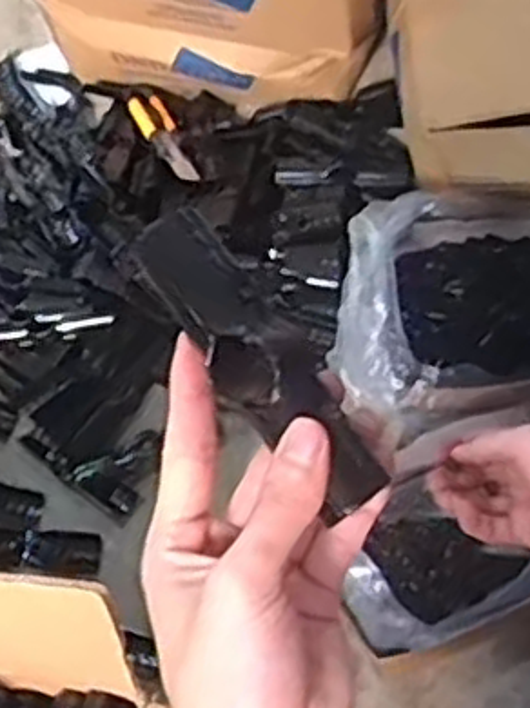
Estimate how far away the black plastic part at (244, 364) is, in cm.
39.3
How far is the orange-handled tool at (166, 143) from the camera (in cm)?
103.7
